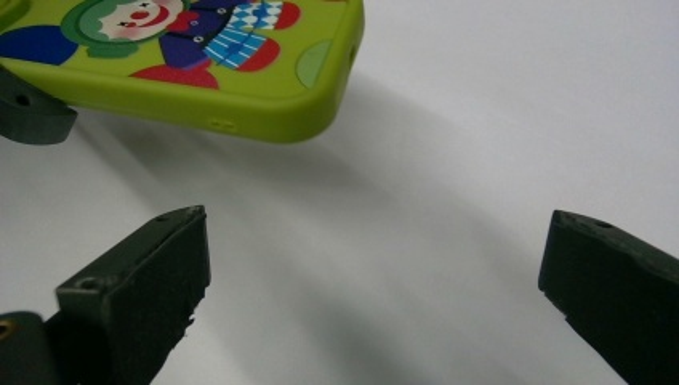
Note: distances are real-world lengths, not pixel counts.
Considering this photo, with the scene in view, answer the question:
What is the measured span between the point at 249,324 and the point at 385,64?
6.43 inches

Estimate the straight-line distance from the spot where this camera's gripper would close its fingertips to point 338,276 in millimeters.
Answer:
44

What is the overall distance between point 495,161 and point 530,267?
5.4 centimetres

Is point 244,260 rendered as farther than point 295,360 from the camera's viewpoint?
Yes

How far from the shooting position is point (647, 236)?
0.471ft

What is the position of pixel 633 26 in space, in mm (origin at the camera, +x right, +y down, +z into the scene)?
(181, -102, 213)

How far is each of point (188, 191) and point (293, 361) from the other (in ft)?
0.318

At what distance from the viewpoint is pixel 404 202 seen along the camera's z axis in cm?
16.1

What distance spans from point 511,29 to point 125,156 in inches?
9.64

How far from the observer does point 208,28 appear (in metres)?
0.116

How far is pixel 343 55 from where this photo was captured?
10.8 centimetres

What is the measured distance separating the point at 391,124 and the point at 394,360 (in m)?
0.115

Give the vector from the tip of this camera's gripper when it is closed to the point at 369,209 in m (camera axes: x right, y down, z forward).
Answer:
(0.005, 0.001, 0.048)

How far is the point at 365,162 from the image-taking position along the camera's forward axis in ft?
0.572

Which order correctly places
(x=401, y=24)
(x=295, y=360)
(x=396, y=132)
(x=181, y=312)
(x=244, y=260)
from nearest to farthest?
(x=181, y=312) → (x=295, y=360) → (x=244, y=260) → (x=396, y=132) → (x=401, y=24)

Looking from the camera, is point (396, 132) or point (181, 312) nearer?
point (181, 312)

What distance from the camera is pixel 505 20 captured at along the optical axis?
0.746 ft

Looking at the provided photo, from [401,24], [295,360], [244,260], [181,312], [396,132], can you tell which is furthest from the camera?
[401,24]

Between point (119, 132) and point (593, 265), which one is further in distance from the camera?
point (119, 132)

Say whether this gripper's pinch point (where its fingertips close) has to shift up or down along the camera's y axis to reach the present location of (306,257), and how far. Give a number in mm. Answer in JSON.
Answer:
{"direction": "down", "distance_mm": 21}

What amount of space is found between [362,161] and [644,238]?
12.4 centimetres

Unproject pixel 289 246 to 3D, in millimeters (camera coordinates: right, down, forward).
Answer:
(-22, 24, 154)

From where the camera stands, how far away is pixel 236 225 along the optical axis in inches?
6.34

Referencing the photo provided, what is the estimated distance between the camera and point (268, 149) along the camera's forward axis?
0.602ft

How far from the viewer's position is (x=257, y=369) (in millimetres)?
129

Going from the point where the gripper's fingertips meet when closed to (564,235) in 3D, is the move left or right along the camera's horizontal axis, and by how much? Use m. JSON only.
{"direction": "right", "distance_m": 0.043}

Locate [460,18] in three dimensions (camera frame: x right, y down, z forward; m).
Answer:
(0.081, -0.116, 0.232)
